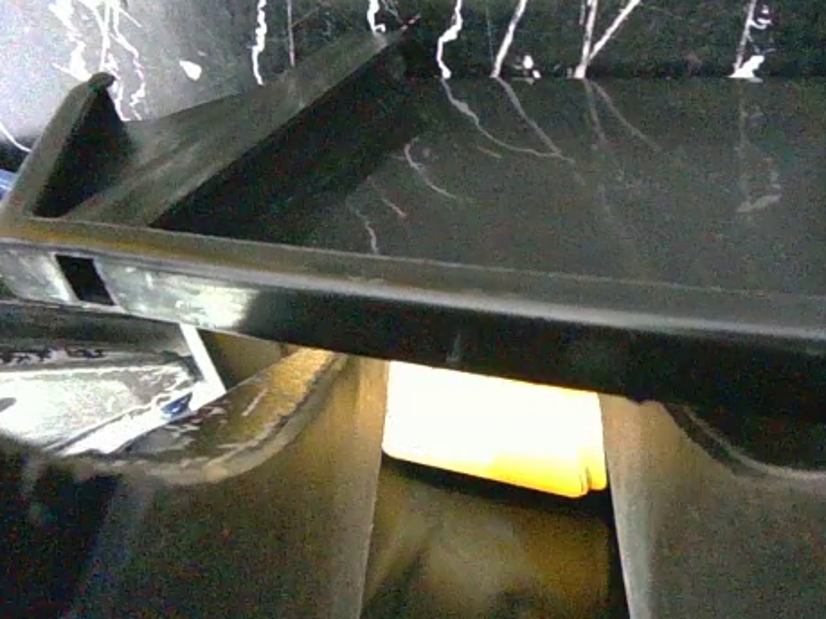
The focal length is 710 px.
The gap between the jaw tips and the black open-topped tray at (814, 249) is about 8.3 centimetres.
